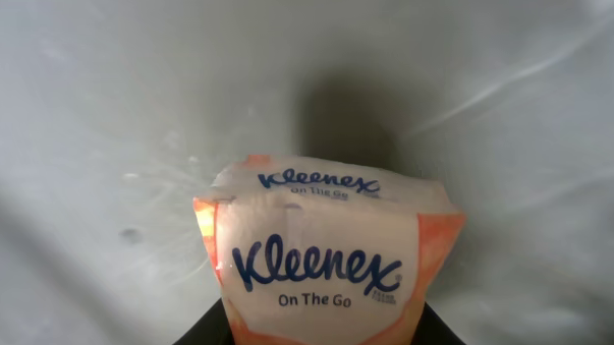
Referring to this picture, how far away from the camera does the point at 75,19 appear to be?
101 millimetres

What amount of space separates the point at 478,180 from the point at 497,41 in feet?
0.128

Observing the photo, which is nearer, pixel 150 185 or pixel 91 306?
pixel 150 185

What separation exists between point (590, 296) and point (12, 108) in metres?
0.206

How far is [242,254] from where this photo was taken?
2.38 inches

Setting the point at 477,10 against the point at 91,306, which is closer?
the point at 477,10

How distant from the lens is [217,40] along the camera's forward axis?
9.6 centimetres

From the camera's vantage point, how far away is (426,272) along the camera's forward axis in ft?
0.200

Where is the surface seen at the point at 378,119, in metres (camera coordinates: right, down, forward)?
(0.021, -0.016, 0.097)

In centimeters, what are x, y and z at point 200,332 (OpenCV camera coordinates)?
(-2.0, 3.0, 6.3)

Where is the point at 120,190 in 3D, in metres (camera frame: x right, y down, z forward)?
(-0.068, 0.007, 0.122)

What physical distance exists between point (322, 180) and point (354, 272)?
0.020 m

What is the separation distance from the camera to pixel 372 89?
9.4 cm

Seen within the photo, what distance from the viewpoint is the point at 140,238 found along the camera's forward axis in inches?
5.05

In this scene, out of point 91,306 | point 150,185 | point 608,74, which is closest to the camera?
point 608,74

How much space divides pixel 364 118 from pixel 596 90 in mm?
61

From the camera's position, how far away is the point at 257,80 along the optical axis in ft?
0.324

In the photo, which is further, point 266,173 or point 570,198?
point 570,198

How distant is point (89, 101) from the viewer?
0.110 metres

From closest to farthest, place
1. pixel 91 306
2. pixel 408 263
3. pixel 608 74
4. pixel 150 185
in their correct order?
pixel 408 263 < pixel 608 74 < pixel 150 185 < pixel 91 306

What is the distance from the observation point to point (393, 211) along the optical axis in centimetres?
6.1

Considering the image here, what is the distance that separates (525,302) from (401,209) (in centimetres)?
8.4
